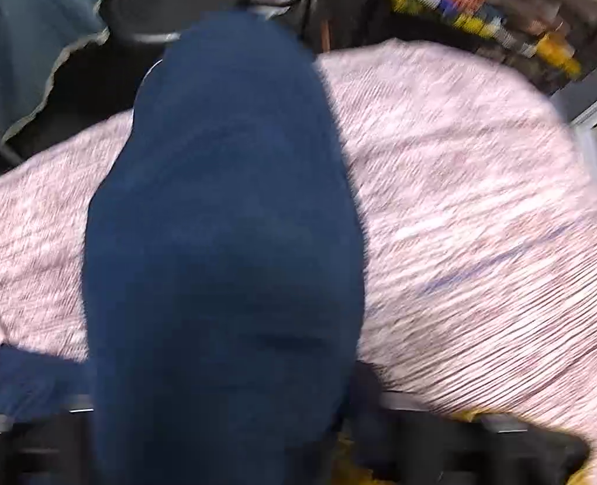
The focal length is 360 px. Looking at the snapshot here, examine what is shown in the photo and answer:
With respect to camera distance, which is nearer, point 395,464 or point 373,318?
point 395,464

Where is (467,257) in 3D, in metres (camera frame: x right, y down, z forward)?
(0.117, 0.010, 0.229)

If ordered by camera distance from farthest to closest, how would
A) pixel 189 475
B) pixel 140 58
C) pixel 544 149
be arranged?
pixel 140 58 → pixel 544 149 → pixel 189 475

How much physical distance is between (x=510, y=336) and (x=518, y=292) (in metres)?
0.03

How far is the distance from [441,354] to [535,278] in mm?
100

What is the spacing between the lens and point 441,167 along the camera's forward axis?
0.826 feet

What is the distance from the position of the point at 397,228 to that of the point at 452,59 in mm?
218

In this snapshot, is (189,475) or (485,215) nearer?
(189,475)

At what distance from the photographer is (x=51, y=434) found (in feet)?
0.20

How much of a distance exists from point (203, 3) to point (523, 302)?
71.2cm

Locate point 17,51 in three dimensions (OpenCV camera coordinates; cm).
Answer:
(-42.5, -30.8, 37.3)

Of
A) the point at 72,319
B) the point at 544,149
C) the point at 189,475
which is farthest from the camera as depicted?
the point at 544,149

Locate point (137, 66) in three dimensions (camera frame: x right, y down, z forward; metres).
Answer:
(-0.309, -0.355, 0.601)

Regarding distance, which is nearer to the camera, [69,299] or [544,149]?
[69,299]

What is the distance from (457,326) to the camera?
0.704 feet

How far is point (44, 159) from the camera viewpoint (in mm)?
255

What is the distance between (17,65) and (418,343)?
65.9 cm

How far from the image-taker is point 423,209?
238 mm

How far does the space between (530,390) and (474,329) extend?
73mm

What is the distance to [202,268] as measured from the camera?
0.265 feet

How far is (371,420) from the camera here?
0.08 meters

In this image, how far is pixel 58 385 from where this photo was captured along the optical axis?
0.610 feet

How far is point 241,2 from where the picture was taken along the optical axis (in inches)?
23.37
